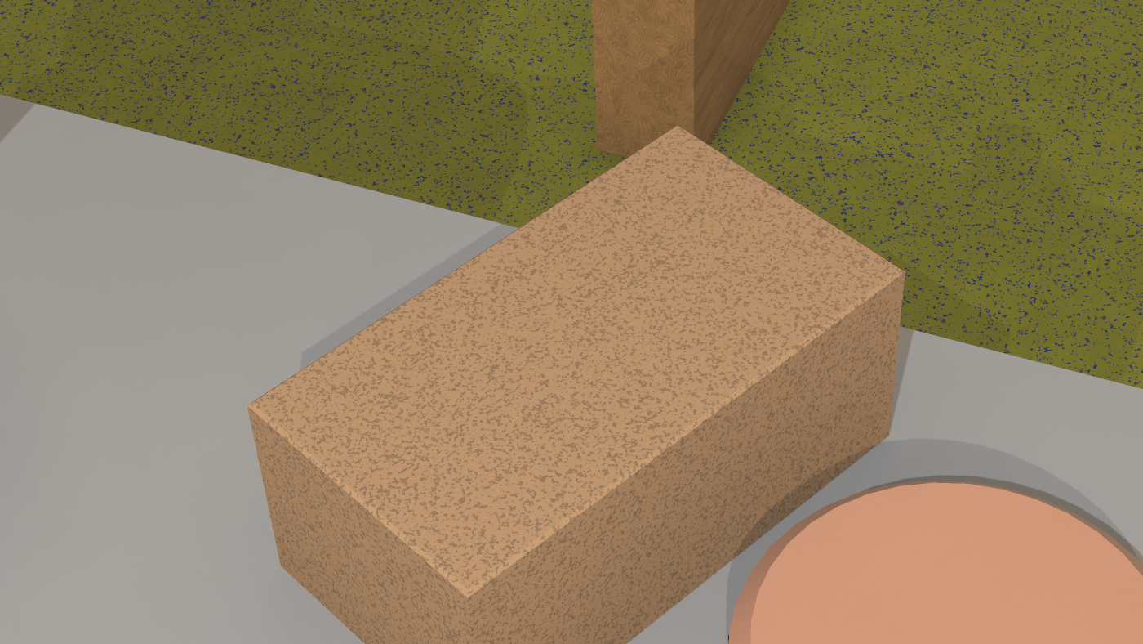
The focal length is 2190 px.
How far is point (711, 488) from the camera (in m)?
0.435
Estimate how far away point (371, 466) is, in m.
0.413
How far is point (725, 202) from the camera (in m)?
0.461
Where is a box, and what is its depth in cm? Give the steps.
Pixel: (584, 411)
Opposite edges: (318, 601), (864, 246)
Size in the image = sqrt((864 - 318)^2 + (601 - 246)^2) = 651 px
Physical size: about 13.4 cm
Distance from the camera = focal length * physical size / size in the image = 2190 * 13.4 / 651 = 45.1 cm
